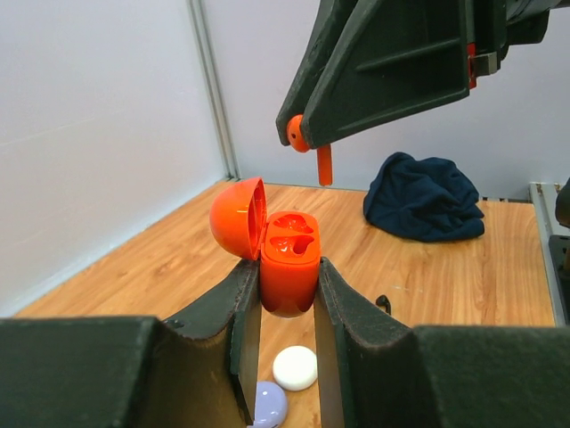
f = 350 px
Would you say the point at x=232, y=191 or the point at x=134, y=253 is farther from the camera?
The point at x=134, y=253.

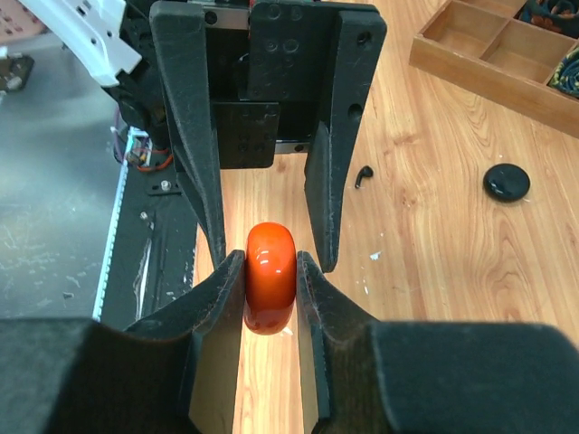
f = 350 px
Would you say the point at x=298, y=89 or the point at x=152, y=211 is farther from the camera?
The point at x=152, y=211.

